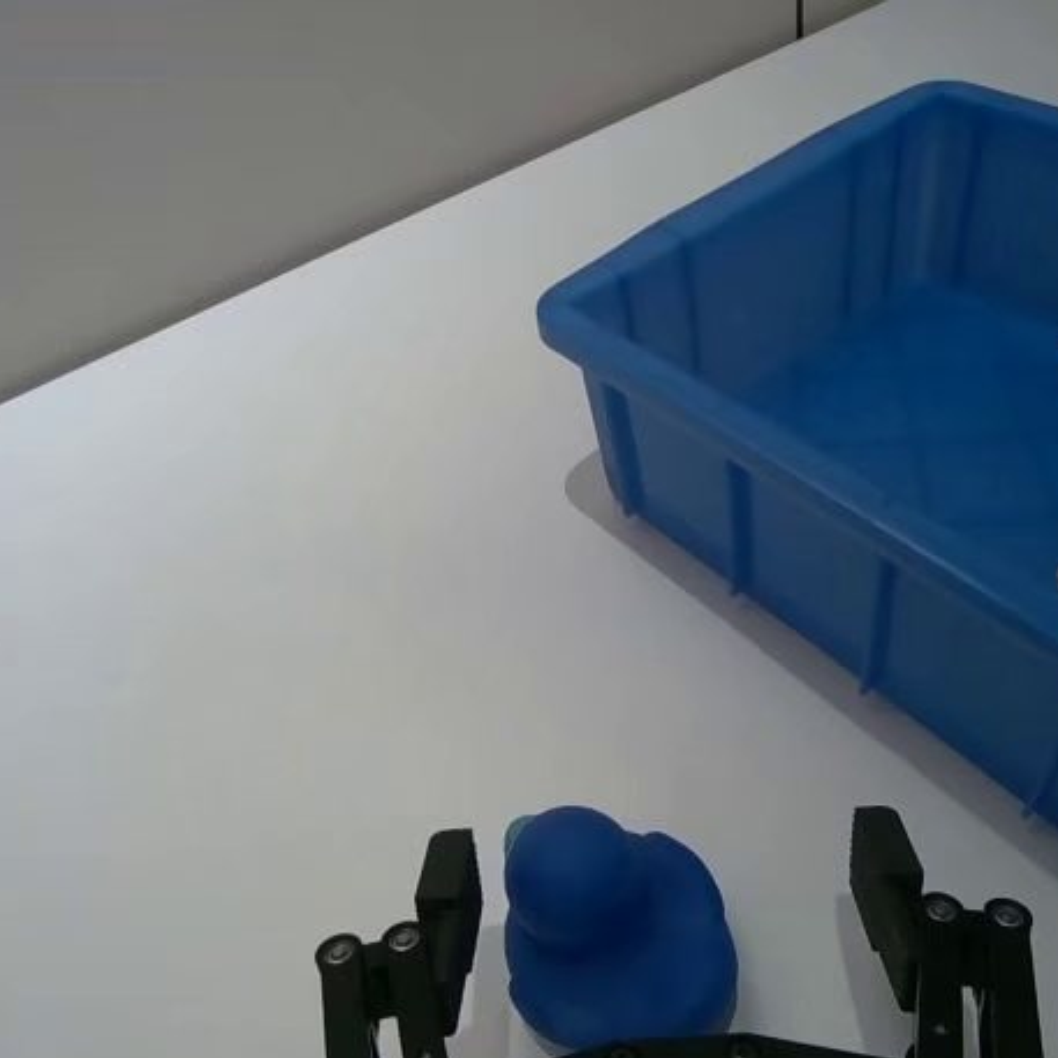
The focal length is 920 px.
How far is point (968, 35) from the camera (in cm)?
50.0
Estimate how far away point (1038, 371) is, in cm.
29.1
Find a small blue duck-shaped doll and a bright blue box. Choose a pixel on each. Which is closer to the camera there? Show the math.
Small blue duck-shaped doll: pixel (619, 931), depth ≈ 15.5 cm
Bright blue box: pixel (839, 403), depth ≈ 29.0 cm
Comparison: 15.5 < 29.0
Answer: small blue duck-shaped doll
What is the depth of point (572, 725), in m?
0.229
